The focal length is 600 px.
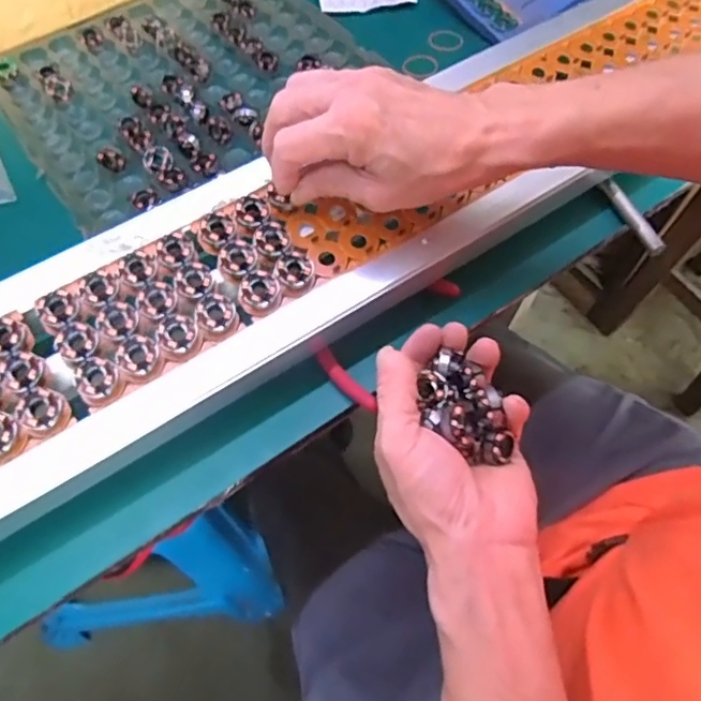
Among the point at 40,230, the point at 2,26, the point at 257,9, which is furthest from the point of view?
the point at 257,9

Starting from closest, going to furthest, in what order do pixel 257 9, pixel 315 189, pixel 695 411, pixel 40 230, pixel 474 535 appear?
pixel 474 535 → pixel 315 189 → pixel 40 230 → pixel 257 9 → pixel 695 411

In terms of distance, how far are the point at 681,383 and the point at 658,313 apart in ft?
0.531

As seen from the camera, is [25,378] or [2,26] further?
[2,26]

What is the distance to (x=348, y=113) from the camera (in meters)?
0.321

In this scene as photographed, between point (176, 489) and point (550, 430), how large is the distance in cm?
37.1

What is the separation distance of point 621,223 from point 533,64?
0.469 ft

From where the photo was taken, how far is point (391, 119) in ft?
1.061

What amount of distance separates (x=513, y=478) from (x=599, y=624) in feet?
0.348

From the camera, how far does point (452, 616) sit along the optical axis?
297 mm

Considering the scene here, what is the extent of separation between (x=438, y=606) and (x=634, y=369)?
3.509ft

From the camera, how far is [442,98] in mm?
336

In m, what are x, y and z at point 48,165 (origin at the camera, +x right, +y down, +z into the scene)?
(-0.253, -0.155, 0.483)

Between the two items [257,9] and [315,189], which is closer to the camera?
[315,189]

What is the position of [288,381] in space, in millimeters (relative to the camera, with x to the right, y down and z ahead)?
(-43, 20, 406)

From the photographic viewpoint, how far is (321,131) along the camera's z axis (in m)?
0.326

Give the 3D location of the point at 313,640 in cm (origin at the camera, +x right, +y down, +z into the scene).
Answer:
(-3.4, 25.8, 54.2)

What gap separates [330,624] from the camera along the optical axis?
548 mm

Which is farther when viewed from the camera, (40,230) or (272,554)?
(272,554)

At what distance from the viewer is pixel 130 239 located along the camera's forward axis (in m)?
0.375

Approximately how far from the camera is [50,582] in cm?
34.8

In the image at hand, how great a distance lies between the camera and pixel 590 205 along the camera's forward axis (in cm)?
48.5

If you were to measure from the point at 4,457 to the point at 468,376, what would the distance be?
0.263 meters
